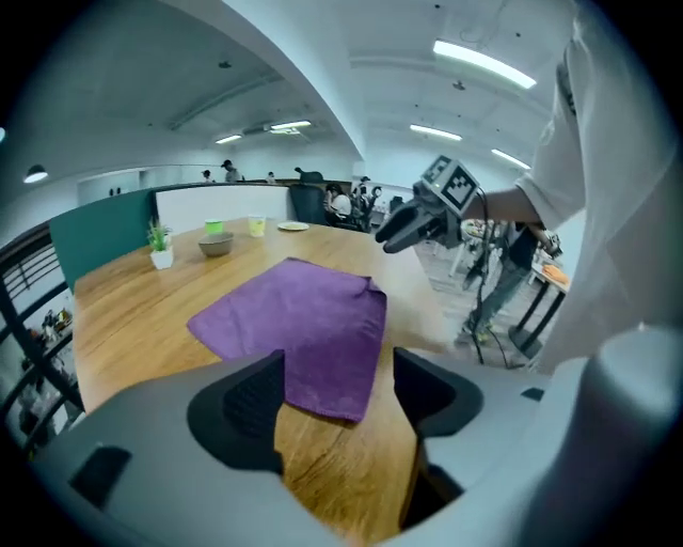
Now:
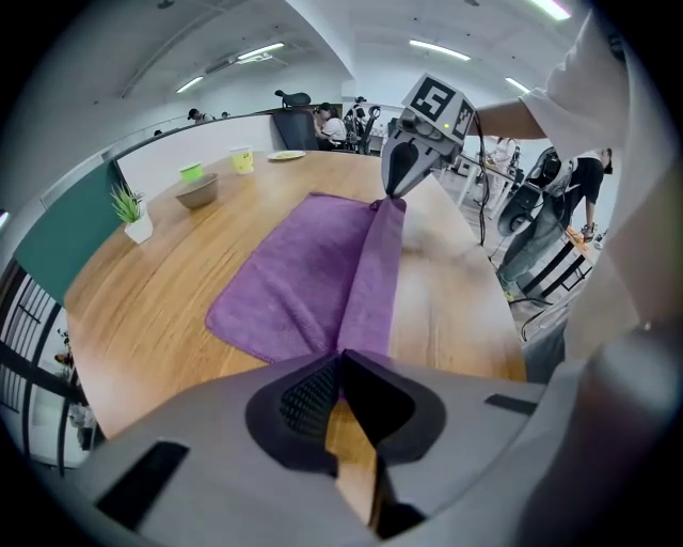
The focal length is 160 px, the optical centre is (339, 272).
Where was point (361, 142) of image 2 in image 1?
[363, 217]
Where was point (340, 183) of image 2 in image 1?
[328, 256]
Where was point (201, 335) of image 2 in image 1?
[195, 345]
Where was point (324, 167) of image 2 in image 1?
[320, 240]
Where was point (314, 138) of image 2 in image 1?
[322, 211]
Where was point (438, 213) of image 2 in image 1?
[405, 282]
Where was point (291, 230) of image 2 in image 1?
[278, 288]
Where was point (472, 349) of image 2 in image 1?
hidden
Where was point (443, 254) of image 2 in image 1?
[397, 317]
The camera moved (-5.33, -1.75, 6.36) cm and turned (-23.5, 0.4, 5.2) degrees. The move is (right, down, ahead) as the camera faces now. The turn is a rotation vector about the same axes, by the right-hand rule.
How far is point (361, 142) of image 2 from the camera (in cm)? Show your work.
In image 1: (363, 217)
Lens distortion: too large to triangulate
Depth ≈ 187.7 cm
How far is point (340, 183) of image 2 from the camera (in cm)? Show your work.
In image 1: (328, 256)
Lens distortion: too large to triangulate
Depth ≈ 36.6 cm
